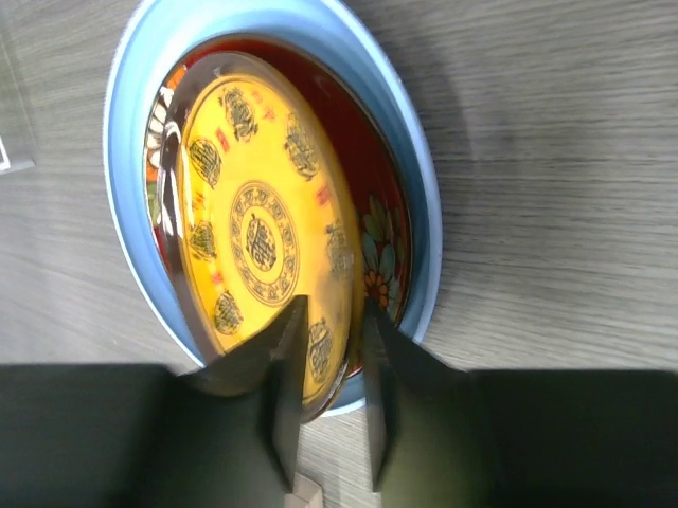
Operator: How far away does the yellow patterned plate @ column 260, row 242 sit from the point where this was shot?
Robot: 176 mm
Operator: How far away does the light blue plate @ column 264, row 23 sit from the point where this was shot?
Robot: 151 mm
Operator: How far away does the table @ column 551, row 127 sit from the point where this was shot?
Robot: 128 mm
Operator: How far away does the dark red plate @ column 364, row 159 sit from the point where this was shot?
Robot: 130 mm
